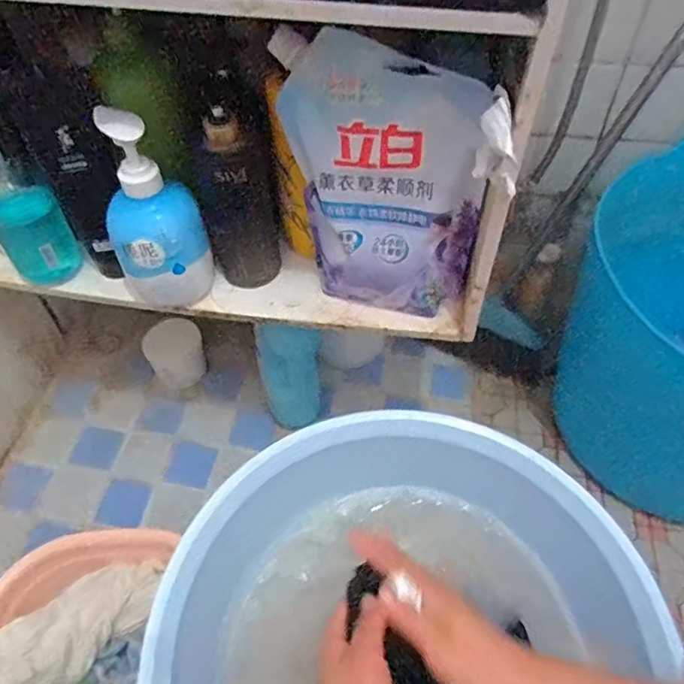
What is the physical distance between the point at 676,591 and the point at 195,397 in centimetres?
75.8

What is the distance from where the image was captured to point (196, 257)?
565 millimetres

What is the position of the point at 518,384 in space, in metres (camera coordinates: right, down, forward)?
(0.295, 0.071, 0.935)

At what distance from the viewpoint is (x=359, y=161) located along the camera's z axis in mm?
475

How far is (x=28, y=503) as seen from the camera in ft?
2.587

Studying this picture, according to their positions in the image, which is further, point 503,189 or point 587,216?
point 587,216

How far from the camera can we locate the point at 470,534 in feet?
1.829

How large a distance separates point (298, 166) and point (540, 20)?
24.9 centimetres

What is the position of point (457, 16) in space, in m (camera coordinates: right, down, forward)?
(0.068, -0.190, 0.327)

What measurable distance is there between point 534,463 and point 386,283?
0.711ft

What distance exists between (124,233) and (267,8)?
24.9 cm

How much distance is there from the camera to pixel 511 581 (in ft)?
1.752

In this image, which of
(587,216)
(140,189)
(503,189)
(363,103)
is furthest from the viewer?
(587,216)

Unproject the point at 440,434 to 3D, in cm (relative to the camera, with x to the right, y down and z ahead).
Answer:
(9.4, 8.9, 53.4)

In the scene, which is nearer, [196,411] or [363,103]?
[363,103]

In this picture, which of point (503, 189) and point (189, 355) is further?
point (189, 355)

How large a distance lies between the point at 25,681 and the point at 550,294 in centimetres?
87.6

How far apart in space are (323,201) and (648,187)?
56.3cm

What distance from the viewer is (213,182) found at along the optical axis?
54.4cm

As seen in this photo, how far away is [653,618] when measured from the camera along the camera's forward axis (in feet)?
1.438

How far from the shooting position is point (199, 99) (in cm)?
50.8

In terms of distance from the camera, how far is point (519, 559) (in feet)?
1.764

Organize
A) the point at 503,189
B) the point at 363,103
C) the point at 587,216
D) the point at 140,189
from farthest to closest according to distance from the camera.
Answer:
the point at 587,216
the point at 140,189
the point at 363,103
the point at 503,189
